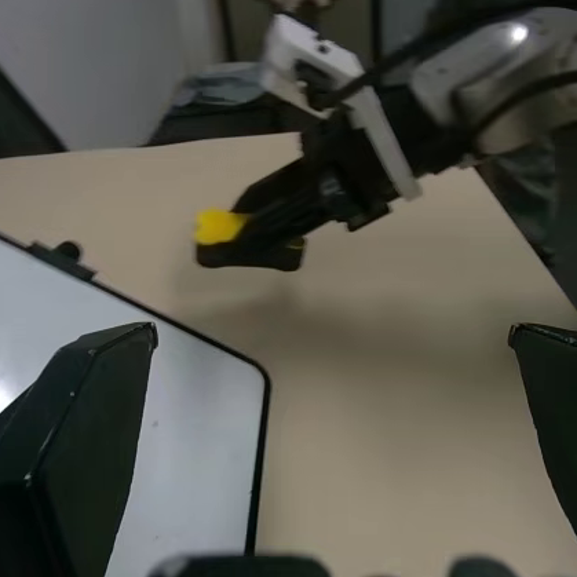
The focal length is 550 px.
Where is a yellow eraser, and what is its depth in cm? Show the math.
Location: (218, 226)
Opposite edges: (197, 227), (241, 227)
Size in the image = 241 − 197 = 44 px
Real size ≈ 2.7 cm
Distance from the camera = focal length × real size / size in the image = 550 × 2.7 / 44 = 33.8 cm
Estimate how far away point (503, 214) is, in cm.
43.4
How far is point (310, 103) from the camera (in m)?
0.241
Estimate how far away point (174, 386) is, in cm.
25.2
